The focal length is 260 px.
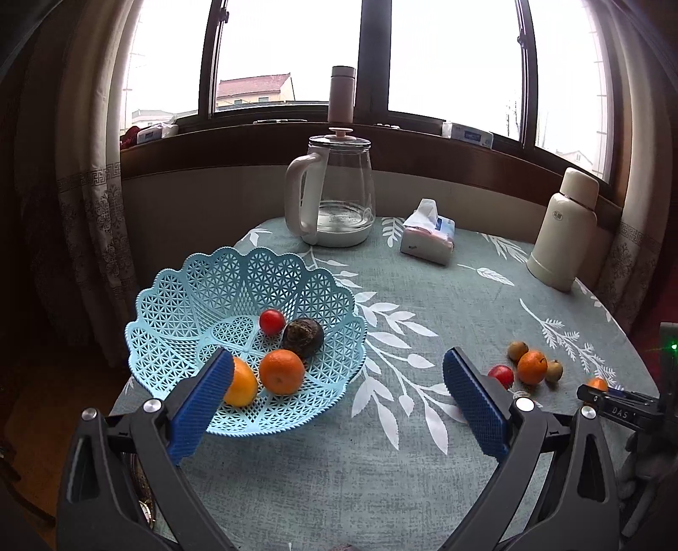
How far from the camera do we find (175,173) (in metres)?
0.643

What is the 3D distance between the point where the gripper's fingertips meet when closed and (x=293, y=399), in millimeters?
107

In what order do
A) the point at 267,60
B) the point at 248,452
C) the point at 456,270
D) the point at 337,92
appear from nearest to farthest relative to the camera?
1. the point at 248,452
2. the point at 456,270
3. the point at 337,92
4. the point at 267,60

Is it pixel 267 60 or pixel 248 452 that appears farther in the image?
pixel 267 60

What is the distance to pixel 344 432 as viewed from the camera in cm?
18.6

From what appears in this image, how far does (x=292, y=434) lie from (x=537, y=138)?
3.362 feet

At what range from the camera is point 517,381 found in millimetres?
226

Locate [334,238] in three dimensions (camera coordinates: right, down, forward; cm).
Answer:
(-0.3, -6.9, 45.6)

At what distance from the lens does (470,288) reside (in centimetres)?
36.8

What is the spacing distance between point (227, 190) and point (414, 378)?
26.52 inches

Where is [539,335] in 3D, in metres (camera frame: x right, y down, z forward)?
(0.292, 0.082, 0.286)

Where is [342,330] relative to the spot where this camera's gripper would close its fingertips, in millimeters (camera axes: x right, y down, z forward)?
(5, 16, 119)

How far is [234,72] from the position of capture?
24.16 inches

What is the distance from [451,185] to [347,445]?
653 mm

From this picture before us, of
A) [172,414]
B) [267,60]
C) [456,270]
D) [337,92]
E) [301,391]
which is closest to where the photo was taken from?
[172,414]

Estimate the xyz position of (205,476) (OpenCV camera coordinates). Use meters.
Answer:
(-0.096, 0.144, 0.130)

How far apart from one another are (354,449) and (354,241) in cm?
36.1

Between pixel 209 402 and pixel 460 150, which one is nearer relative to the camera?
pixel 209 402

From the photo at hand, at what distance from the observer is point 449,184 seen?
61.6 centimetres

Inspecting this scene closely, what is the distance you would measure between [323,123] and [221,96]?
427mm

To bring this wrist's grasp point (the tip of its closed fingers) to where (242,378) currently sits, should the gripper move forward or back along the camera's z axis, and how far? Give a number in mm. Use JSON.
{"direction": "forward", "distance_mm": 52}

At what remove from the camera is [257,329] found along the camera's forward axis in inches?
10.50

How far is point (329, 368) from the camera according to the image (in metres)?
0.222

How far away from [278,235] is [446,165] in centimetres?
46.5

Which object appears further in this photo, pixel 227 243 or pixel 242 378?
pixel 227 243

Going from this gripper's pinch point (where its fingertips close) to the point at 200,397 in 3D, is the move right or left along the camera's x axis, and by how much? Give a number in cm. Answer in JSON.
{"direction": "left", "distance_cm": 4.9}

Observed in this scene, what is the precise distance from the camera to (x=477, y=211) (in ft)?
2.094
